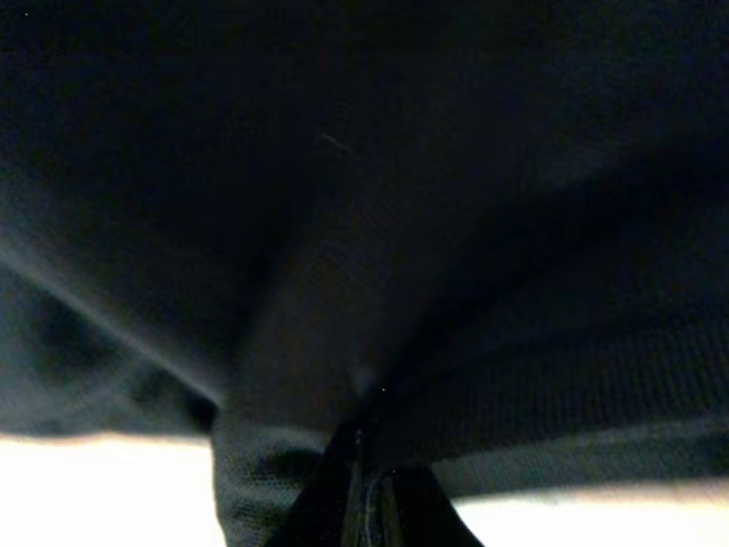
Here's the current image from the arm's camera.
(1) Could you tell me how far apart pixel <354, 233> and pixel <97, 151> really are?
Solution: about 4.6cm
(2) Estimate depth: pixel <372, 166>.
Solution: about 8.5cm
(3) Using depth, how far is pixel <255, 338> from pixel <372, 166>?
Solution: about 4.0cm
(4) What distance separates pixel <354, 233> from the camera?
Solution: about 8.9cm
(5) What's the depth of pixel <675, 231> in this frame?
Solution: about 8.6cm
